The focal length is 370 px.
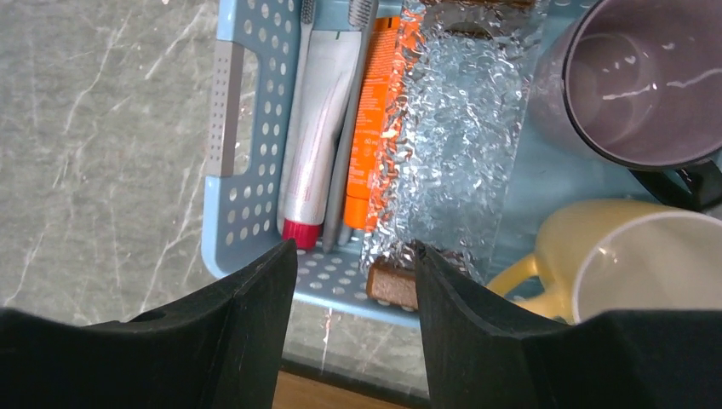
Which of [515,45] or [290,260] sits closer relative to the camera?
[290,260]

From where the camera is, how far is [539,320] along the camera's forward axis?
0.073 m

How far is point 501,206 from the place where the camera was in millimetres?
205

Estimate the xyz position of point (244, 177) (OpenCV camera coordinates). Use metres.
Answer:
(-0.083, -0.017, 0.249)

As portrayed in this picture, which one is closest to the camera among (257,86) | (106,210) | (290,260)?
(290,260)

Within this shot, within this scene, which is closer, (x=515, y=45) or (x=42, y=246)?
(x=515, y=45)

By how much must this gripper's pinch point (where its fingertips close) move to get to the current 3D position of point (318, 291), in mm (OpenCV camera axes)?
(-25, 36, 77)

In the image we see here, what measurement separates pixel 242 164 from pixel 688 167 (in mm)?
295

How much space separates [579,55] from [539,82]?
5.9cm

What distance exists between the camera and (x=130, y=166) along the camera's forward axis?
333mm

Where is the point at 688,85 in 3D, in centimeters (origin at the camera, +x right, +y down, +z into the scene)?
(17.2, -6.3, 19.6)

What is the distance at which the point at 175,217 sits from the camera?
0.331 metres

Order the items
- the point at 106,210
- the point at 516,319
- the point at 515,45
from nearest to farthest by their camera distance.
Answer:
the point at 516,319 → the point at 515,45 → the point at 106,210

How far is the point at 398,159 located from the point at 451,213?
0.043 m

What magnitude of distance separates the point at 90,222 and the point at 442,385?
15.29 inches

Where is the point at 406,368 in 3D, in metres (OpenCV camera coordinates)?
(0.032, 0.138, 0.307)

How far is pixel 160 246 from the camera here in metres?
0.339

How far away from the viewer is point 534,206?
26.8 cm

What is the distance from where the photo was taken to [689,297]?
0.183m

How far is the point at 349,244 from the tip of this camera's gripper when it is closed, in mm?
150

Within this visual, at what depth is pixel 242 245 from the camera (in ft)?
0.846

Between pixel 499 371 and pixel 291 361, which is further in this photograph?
pixel 291 361

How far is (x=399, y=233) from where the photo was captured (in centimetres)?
22.2

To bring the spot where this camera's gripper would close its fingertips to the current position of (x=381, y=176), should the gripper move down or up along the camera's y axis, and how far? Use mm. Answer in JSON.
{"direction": "up", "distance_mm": 34}

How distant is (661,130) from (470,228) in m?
0.125

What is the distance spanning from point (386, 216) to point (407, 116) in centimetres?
6.0

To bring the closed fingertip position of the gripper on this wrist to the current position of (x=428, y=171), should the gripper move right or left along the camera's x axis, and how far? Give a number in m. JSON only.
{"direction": "right", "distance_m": 0.041}
